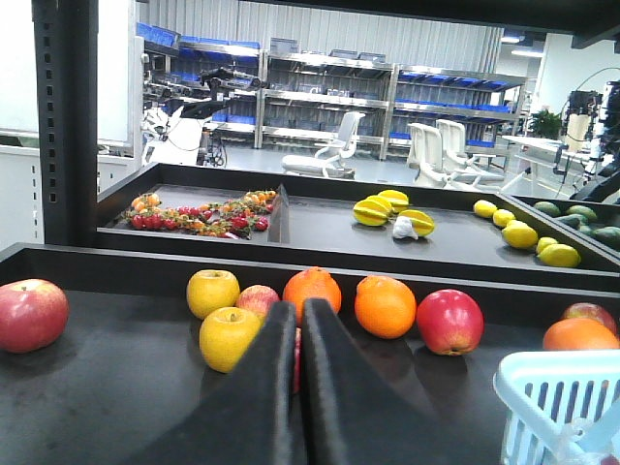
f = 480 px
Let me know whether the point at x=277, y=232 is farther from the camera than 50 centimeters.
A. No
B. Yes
B

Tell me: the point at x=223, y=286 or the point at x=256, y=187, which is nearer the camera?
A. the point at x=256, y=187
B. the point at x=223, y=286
B

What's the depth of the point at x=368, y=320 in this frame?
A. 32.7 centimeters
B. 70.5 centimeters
B

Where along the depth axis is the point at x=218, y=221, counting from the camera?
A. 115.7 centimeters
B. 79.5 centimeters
A

